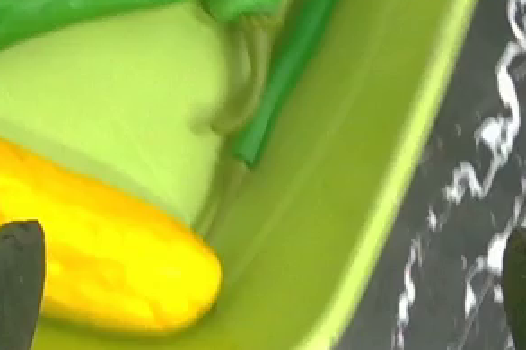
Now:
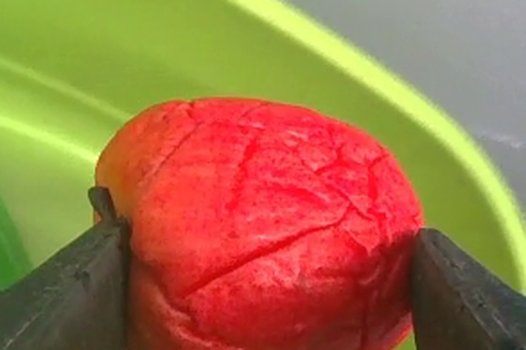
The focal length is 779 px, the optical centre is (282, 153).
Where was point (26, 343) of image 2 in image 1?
on the gripper
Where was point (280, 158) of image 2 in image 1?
out of view
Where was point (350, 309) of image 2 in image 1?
out of view
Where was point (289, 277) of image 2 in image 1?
out of view
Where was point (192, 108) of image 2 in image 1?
out of view
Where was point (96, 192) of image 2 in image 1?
out of view
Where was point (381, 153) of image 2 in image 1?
out of view
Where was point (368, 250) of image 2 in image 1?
out of view
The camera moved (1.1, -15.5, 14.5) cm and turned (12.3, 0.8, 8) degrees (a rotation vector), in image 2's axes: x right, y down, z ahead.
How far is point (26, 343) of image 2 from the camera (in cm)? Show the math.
Same point in image 1: it moves with the camera, so can't triangulate
Depth by eye ≈ 8.8 cm
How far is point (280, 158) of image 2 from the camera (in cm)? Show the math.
Same point in image 1: out of view, so can't triangulate
Depth by eye ≈ 13.5 cm
